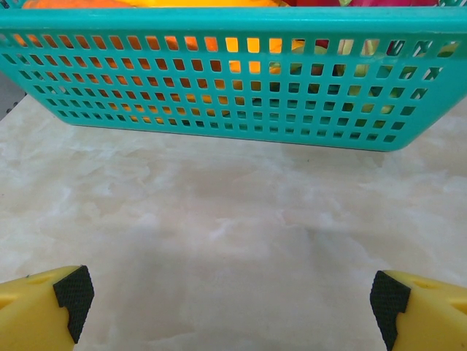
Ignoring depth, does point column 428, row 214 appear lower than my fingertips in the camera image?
no

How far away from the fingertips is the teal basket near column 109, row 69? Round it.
6 in

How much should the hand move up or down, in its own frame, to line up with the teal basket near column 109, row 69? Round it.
up: 2 in

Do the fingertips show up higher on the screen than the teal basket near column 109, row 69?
no

